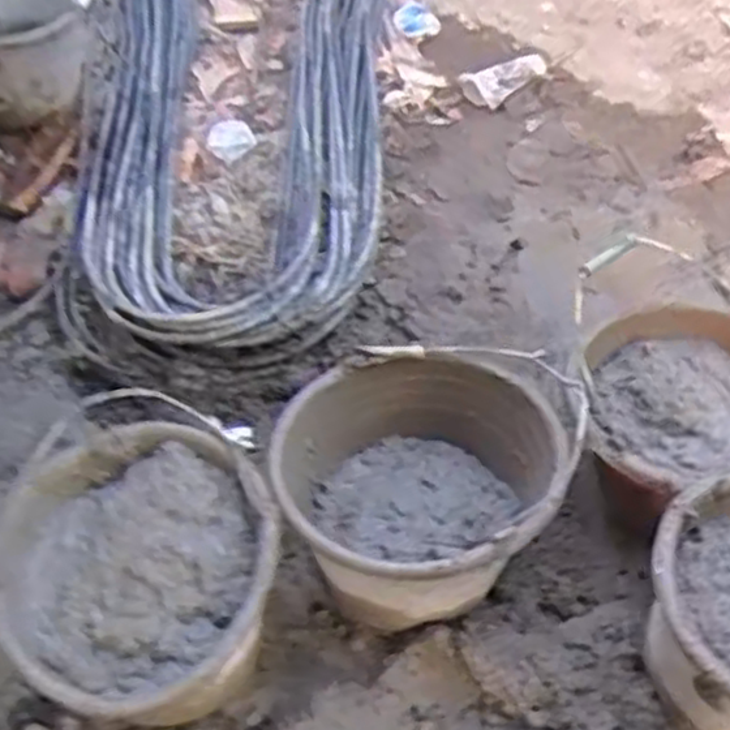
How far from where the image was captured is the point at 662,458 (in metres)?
1.018

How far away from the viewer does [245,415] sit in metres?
1.224

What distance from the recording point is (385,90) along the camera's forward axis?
1689 mm

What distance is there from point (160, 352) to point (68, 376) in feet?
0.442

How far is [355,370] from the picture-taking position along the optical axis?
3.282ft

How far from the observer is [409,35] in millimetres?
1805

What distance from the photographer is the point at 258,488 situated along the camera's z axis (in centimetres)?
91.1

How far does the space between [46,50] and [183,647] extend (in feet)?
3.526

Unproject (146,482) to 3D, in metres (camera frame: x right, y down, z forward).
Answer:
(-0.219, 0.119, 0.949)

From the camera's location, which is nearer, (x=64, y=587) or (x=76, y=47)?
(x=64, y=587)

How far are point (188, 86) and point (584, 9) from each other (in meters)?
0.795

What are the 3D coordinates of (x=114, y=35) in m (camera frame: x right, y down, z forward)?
(-0.432, -0.566, 1.682)

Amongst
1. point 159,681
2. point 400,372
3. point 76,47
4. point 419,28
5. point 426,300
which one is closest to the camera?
point 159,681

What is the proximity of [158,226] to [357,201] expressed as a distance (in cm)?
29.0

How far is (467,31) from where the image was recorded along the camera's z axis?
71.85 inches

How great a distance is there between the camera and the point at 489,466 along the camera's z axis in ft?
3.423

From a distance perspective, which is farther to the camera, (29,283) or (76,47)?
(76,47)

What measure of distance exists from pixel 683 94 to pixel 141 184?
949 millimetres

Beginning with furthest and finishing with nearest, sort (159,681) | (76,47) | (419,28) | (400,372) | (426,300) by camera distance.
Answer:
(419,28) > (76,47) > (426,300) > (400,372) > (159,681)

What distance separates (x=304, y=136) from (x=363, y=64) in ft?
1.047

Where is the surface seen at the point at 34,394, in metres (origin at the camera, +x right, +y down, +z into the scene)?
(-0.431, 0.039, 1.246)

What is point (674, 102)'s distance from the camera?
165.4 cm
